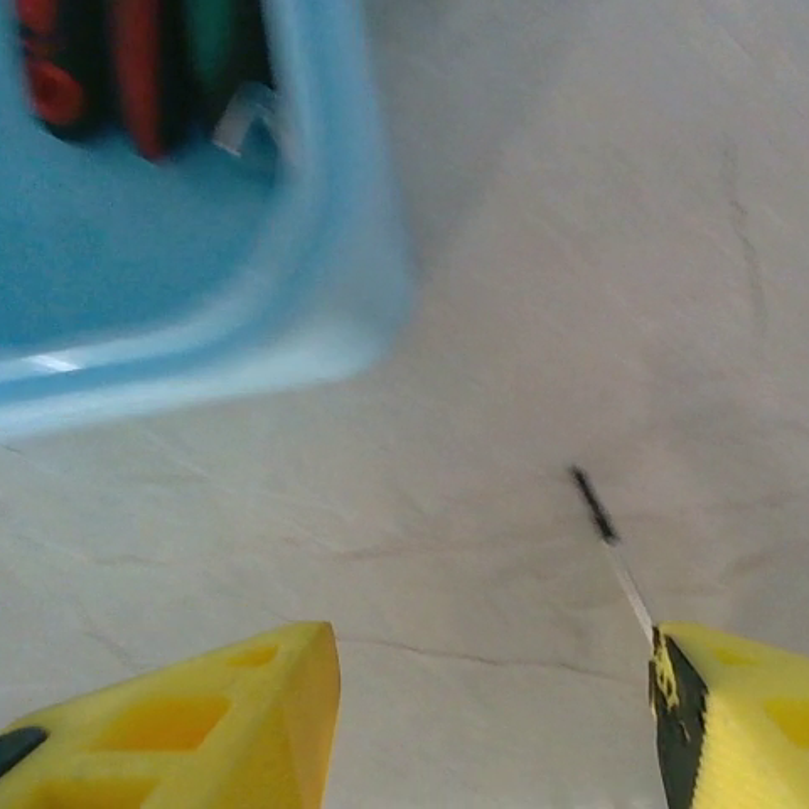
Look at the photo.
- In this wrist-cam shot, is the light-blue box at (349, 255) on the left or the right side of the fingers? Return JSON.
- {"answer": "left"}
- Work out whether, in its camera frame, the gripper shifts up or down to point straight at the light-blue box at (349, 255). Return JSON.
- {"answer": "up"}
